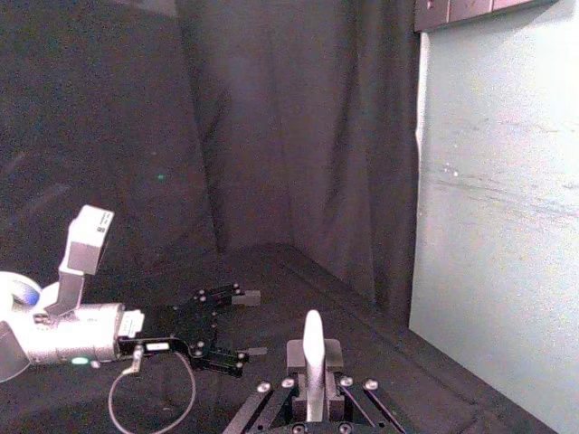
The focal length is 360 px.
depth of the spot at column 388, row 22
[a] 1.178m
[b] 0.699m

b

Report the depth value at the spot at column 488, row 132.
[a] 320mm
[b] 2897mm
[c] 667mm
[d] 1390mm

c

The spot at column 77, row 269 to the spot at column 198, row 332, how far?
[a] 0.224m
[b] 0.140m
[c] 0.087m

b

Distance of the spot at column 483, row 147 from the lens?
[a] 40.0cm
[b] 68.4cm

b

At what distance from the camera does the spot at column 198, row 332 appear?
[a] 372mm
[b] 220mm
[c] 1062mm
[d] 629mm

a

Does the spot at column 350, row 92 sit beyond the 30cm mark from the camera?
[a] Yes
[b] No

a

